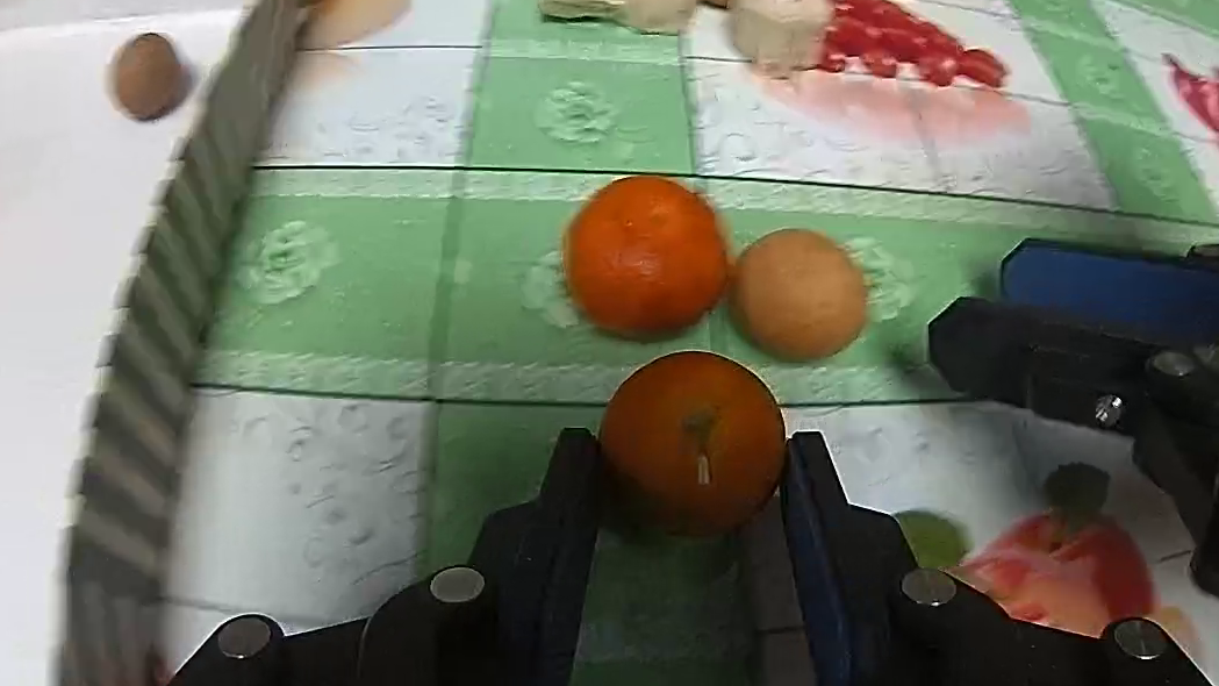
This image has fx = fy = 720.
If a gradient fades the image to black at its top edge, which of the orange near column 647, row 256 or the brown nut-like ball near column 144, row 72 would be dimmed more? the brown nut-like ball
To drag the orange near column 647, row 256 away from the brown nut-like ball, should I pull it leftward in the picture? no
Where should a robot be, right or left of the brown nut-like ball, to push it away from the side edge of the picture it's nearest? left
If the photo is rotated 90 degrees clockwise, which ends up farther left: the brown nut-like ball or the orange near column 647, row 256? the orange
